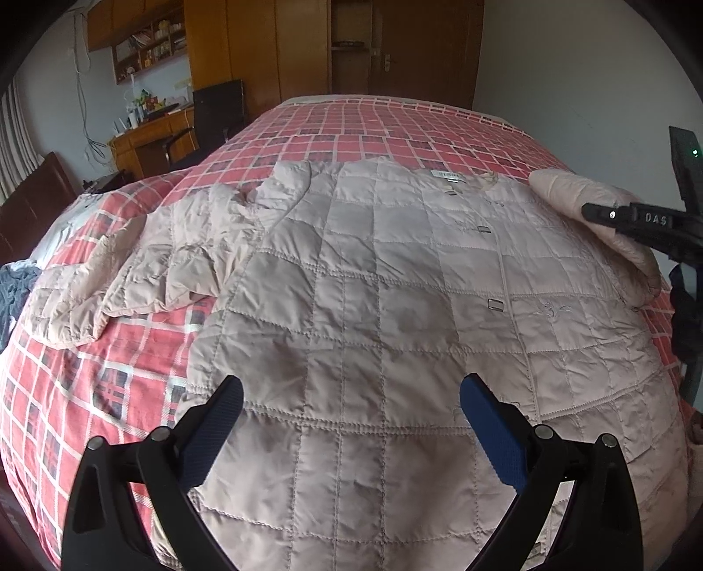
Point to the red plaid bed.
x=395, y=127

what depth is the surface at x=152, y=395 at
~15.9 cm

